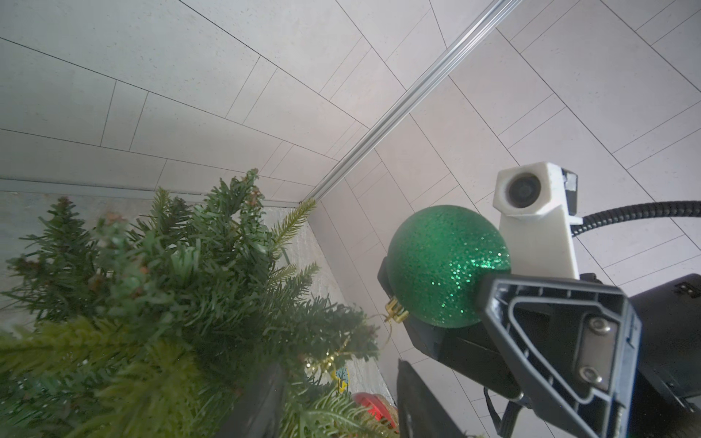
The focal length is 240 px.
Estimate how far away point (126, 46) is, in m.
0.312
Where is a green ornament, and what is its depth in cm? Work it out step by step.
Position in the image: (446, 245)
Edges: (413, 314), (477, 213)
Apparent span = √((477 − 413)² + (314 − 213)²) = 120 px
Real span ≈ 5.3 cm
Distance = focal length × real span / apparent span = 240 × 5.3 / 120 = 10.6 cm
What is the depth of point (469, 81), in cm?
58.8
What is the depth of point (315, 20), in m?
0.390
